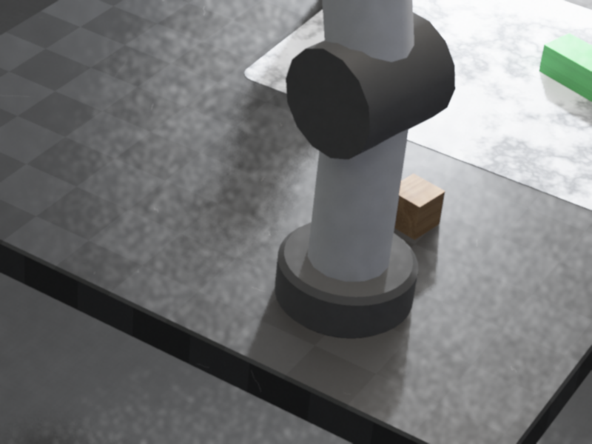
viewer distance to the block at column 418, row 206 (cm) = 117
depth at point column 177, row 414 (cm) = 200
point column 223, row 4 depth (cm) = 144
